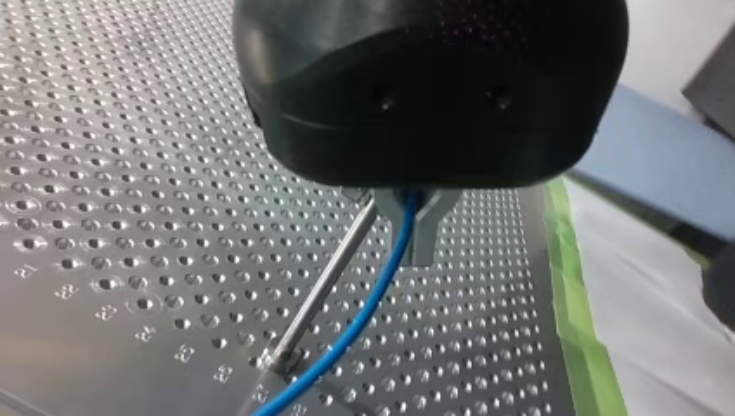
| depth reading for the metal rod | 22.2 cm |
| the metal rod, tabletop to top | 9.9 cm |
